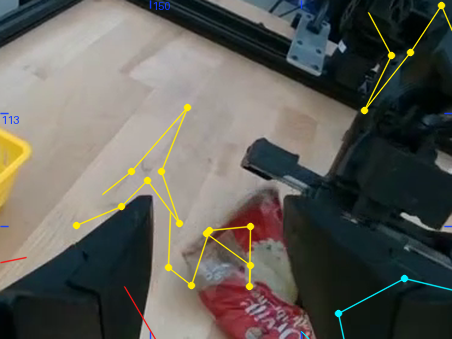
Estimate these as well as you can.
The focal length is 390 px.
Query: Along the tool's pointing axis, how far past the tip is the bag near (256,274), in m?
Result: 0.127 m
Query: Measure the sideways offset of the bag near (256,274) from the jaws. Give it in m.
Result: 0.042 m to the right
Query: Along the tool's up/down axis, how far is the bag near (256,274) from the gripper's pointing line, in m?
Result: 0.124 m down
